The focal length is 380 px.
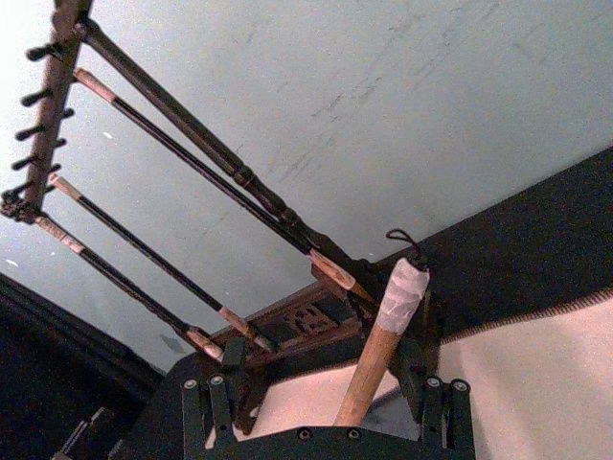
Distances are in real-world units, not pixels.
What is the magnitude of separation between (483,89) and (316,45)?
0.15 metres

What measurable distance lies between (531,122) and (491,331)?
181mm

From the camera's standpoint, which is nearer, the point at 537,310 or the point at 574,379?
the point at 574,379

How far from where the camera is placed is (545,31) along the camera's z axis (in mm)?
274

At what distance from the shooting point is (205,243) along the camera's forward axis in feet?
1.94

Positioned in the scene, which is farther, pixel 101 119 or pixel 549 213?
pixel 101 119

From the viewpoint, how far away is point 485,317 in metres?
0.28

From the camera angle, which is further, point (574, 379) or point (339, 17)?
point (339, 17)

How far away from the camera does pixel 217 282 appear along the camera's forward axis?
2.143 feet

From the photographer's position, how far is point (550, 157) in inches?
13.02

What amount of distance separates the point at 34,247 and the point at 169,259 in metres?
0.38

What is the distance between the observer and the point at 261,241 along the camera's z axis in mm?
542

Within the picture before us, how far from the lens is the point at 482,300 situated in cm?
29.7

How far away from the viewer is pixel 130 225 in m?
0.62

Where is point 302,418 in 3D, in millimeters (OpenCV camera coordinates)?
(-2, 190, 379)

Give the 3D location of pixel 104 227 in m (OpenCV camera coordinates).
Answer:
(-0.350, -0.005, 0.659)

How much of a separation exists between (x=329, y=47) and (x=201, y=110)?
0.17m
